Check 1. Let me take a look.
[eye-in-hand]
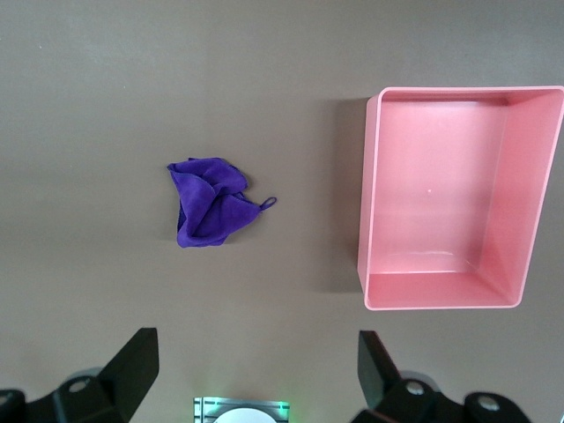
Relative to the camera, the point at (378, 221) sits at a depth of 58.1 cm.
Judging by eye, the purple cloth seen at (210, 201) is 50.6 cm from the camera.
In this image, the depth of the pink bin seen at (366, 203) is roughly 52.3 cm.
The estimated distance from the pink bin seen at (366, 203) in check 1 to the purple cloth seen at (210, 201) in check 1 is 23.6 cm.
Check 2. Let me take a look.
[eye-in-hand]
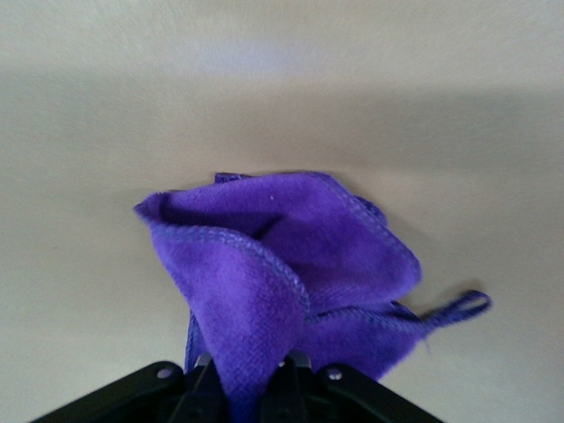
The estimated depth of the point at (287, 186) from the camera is 15.0 cm.
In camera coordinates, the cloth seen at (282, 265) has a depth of 12.7 cm.
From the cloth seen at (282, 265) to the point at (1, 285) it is 17.6 cm.
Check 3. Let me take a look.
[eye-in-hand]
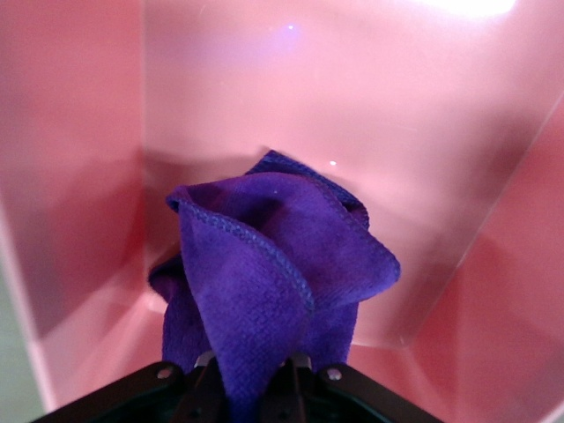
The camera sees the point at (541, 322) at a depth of 17.4 cm.
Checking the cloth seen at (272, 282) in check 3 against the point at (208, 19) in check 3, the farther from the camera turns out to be the point at (208, 19) in check 3.
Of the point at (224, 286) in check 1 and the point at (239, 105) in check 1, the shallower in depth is the point at (239, 105) in check 1.
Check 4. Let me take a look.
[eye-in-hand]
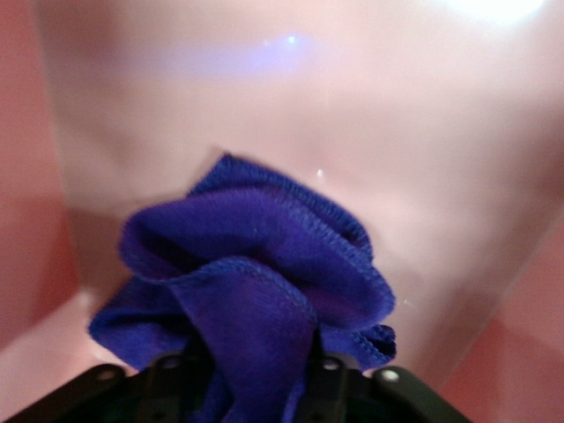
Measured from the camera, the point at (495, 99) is 12.5 cm away.
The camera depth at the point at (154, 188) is 15.0 cm.
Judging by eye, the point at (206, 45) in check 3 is 17.1 cm from the camera.
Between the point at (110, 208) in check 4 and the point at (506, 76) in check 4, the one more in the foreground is the point at (506, 76) in check 4.
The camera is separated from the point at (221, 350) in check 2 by 11.1 cm.
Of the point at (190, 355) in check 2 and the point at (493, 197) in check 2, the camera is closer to the point at (493, 197) in check 2.
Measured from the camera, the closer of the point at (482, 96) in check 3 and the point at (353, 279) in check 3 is the point at (353, 279) in check 3.
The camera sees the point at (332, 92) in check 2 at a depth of 14.1 cm.
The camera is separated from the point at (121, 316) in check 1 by 63.5 cm.
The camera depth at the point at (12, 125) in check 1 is 53.0 cm.
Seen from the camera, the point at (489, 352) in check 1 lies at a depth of 66.3 cm.
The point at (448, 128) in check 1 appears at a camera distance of 53.6 cm.
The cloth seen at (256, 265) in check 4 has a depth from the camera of 13.4 cm.
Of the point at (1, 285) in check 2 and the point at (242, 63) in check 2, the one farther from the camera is the point at (1, 285) in check 2.
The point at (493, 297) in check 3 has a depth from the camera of 20.7 cm.
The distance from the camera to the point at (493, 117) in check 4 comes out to 12.9 cm.
